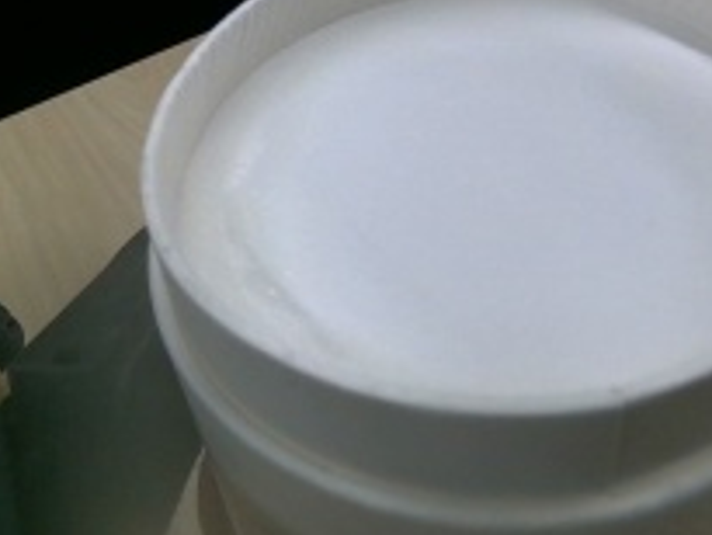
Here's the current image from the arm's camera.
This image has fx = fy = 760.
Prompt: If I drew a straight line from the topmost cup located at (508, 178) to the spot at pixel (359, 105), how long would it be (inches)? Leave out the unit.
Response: 0.7

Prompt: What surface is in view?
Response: A light wood-look surface.

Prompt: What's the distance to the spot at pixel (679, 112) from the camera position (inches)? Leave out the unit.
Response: 2.9

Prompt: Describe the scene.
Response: A round white object with a raised rim, which looks like the upturned base of a stack of paper cups, fills most of the view. Behind it on the left are a pale wood-look surface and a dark grey-green shape. The top left corner is black, and a small dark object pokes in at the left edge.

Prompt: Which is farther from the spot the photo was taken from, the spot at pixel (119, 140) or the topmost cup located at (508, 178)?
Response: spot at pixel (119, 140)

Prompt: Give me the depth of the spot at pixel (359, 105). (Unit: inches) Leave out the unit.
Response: 3.1

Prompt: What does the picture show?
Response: A blurry close-up of what look like stacked white paper cups, turned upside down so the recessed base of the top one faces up.

